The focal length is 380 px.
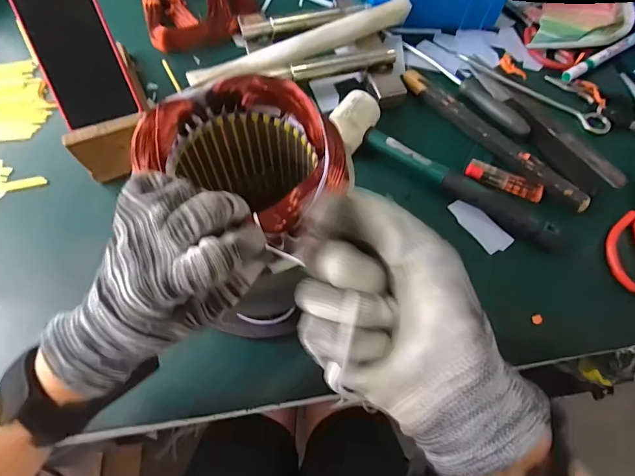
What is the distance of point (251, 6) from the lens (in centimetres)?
56.6

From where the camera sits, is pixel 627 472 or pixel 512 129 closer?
pixel 512 129

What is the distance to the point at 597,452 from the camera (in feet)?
2.913

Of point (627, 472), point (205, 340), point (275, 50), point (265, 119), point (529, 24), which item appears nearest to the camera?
point (265, 119)

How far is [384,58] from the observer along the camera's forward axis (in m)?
0.470

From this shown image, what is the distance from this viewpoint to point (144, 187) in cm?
21.4

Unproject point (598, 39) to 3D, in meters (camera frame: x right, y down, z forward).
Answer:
(0.377, -0.266, 0.495)

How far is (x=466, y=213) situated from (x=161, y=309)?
0.336m

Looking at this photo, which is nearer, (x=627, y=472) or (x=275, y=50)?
(x=275, y=50)

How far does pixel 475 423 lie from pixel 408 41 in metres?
0.521

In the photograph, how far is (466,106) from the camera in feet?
1.504

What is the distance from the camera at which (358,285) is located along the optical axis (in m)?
0.183

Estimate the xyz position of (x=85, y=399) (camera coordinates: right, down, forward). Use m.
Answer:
(-0.139, 0.097, 0.234)

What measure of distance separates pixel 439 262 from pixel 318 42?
16.37 inches

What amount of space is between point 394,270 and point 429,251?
0.018 metres

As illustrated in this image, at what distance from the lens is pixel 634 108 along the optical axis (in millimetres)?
455

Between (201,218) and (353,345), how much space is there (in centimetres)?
10.2

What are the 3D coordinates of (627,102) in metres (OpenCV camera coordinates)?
(0.388, -0.170, 0.460)

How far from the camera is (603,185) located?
42.0 centimetres

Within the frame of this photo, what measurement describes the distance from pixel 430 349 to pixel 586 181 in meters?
0.379

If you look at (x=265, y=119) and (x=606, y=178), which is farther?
(x=606, y=178)

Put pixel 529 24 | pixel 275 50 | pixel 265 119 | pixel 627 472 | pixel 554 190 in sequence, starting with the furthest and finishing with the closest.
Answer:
pixel 627 472 → pixel 529 24 → pixel 275 50 → pixel 554 190 → pixel 265 119

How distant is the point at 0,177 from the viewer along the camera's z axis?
445 mm
